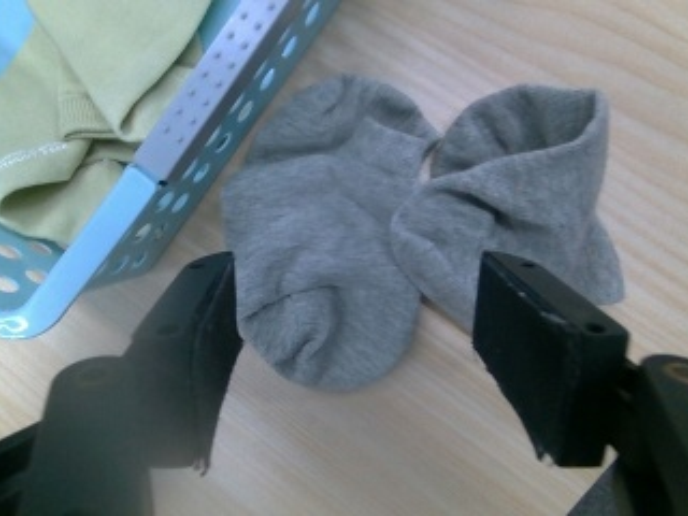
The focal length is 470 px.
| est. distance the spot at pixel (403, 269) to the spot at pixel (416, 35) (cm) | 10.2 |
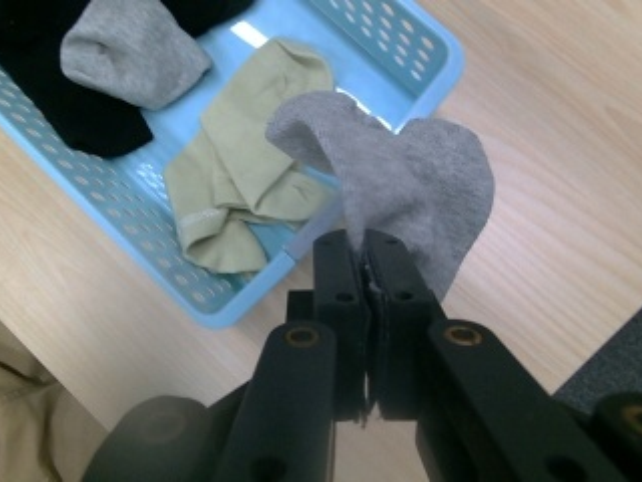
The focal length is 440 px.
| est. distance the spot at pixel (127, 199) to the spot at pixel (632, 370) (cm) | 109.1 |
